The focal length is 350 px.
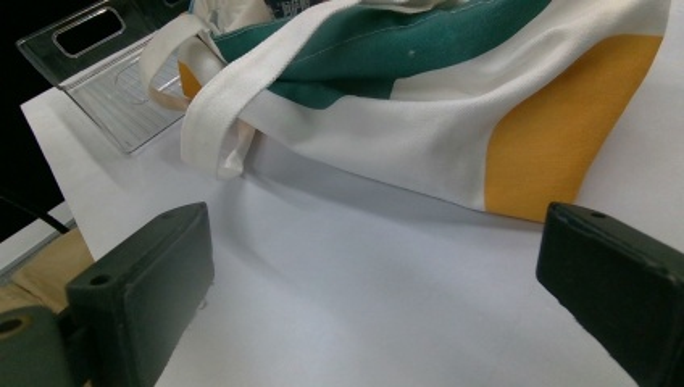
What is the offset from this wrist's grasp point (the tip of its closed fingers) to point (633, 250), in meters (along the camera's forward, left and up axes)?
(-0.045, -0.048, -0.005)

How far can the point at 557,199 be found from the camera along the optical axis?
166 mm

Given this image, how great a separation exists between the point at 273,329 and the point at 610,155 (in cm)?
20.5

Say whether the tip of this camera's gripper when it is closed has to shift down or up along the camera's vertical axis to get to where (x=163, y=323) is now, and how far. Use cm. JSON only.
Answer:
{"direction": "down", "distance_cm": 2.0}

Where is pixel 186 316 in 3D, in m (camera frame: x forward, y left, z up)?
(0.081, 0.036, -0.029)

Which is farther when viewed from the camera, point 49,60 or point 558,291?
point 49,60

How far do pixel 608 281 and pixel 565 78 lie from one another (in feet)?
0.403

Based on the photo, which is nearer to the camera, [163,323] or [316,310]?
[163,323]

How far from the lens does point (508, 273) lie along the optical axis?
16.4 centimetres

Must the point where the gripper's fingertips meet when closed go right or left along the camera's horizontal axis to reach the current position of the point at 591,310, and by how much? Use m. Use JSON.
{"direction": "right", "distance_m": 0.047}

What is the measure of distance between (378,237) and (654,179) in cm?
14.4

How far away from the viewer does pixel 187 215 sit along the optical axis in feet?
0.280

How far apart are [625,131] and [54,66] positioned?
0.540 metres

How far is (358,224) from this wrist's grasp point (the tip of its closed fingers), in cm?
9.3

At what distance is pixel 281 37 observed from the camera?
0.534 ft

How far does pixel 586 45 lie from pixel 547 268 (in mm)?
112

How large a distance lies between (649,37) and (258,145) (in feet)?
0.800

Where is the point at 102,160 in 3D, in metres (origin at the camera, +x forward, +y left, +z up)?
(0.326, 0.224, 0.031)

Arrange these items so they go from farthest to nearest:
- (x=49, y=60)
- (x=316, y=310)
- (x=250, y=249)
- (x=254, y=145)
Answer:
(x=49, y=60) > (x=254, y=145) > (x=250, y=249) > (x=316, y=310)

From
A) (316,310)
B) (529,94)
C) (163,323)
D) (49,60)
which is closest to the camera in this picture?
(163,323)

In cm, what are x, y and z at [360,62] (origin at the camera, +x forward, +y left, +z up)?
(17.4, -1.0, 6.5)

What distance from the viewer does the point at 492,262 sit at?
16.9cm

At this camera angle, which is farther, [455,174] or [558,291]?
[455,174]

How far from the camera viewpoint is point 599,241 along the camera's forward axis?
74mm

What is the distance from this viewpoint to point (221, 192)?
0.253 m

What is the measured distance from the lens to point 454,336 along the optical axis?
0.151 meters

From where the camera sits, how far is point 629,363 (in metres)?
0.069
